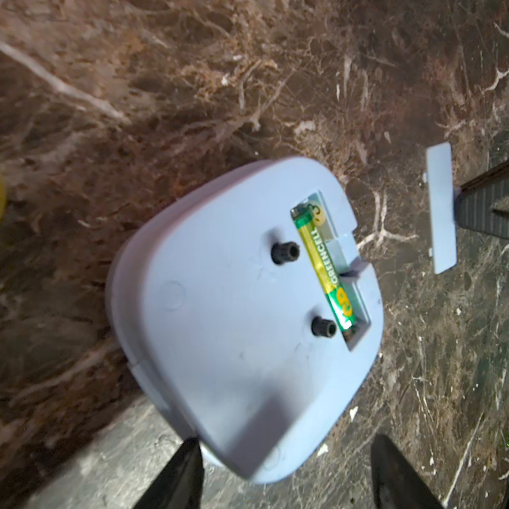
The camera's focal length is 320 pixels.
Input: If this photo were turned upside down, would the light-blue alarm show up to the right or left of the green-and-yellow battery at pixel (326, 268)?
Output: right
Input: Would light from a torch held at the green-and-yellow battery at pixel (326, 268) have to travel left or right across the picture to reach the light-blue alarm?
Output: left
